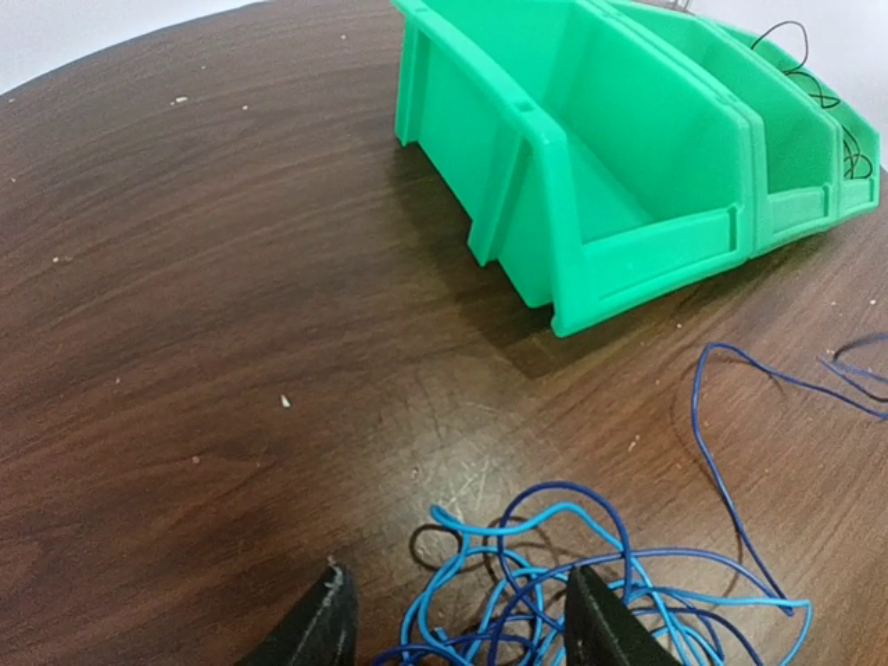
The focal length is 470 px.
the green plastic end bin @ (597, 165) offset above or below gripper aim (wrist camera) (centimetres; use signs: + is down): -8.0
measured depth of the green plastic end bin @ (597, 165) (centimetres): 24.8
the green plastic end bin @ (597, 165) offset from gripper (L/R) (centimetres; use signs: + is right): +7.9
